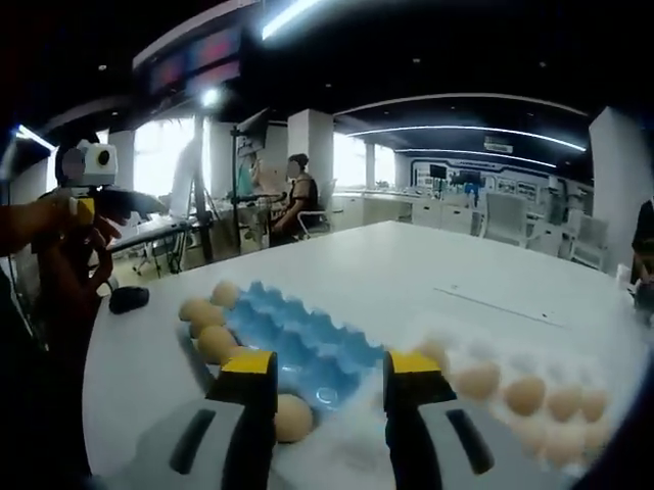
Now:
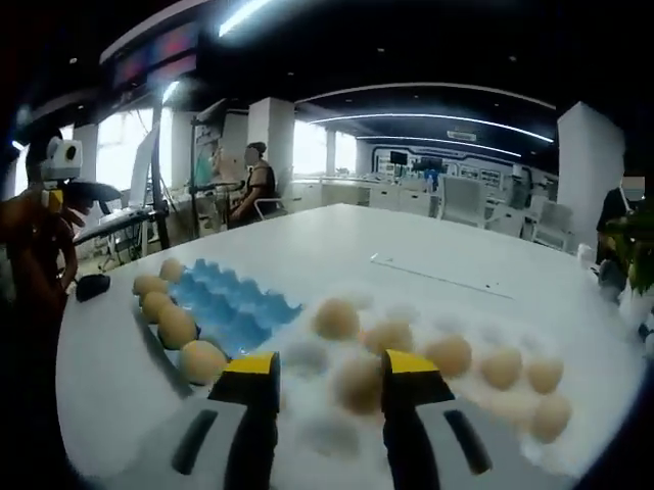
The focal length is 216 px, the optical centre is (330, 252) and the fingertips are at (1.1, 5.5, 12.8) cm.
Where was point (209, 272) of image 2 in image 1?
[255, 291]
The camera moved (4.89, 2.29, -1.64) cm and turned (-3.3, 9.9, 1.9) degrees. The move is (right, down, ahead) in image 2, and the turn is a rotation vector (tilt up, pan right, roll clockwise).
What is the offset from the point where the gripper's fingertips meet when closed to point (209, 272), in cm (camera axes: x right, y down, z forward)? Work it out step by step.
In image 1: (255, 291)
Lens distortion: too large to triangulate
Depth ~ 29.6 cm
Right of the camera ~ -18.6 cm
Down from the camera ~ 3.1 cm
From the fingertips = (right, down, depth) - fingertips = (-18.6, 3.1, 29.6) - (1.1, 5.5, 12.8) = (-19.7, -2.4, 16.8) cm
Would closing now pinch that exact spot? no
